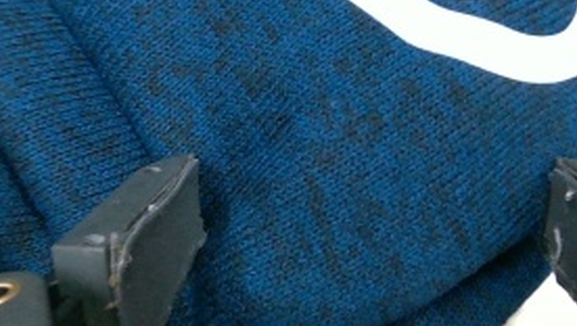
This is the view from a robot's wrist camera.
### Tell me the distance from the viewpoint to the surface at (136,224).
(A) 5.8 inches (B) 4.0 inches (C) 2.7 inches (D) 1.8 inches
C

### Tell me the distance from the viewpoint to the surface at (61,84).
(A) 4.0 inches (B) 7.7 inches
A

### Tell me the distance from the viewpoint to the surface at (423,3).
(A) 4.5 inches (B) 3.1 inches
A

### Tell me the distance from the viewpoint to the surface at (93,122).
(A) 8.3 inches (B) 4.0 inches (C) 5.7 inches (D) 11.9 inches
B

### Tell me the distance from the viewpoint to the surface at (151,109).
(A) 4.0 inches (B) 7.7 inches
A

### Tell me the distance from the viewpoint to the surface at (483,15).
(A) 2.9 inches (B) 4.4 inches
B

